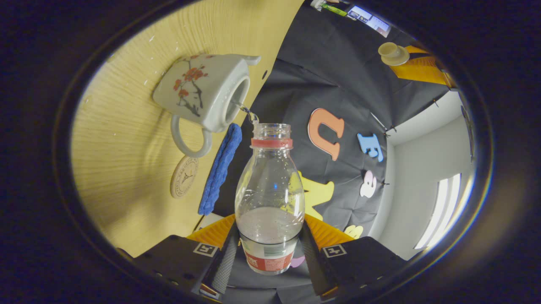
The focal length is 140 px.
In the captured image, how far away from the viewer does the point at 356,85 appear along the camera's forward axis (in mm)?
841

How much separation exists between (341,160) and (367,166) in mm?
358

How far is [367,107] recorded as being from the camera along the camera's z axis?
3.383 feet

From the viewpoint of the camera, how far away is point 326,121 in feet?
2.759

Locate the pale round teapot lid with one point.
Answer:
[392, 52]

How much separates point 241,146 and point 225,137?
0.262 meters

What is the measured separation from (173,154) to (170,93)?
0.105 metres

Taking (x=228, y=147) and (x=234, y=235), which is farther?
(x=228, y=147)

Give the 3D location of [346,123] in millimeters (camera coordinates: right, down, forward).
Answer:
(588, -282, 928)

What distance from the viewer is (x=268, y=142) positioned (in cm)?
10.2

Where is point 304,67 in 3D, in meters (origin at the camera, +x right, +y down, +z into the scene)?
(0.252, -0.786, 0.836)

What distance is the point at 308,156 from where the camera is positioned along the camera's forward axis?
75.5 centimetres

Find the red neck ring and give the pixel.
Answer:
(272, 144)

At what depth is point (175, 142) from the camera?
91 mm

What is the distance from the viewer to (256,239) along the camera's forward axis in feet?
0.311

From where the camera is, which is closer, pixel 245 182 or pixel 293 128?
pixel 245 182

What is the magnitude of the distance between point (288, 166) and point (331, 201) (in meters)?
0.802

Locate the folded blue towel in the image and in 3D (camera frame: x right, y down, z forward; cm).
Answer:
(219,166), at (-14.7, 3.8, 36.3)

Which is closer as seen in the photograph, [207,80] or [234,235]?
[207,80]

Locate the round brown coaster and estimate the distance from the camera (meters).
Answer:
(184, 182), 0.188 meters

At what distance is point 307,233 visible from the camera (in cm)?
9.6
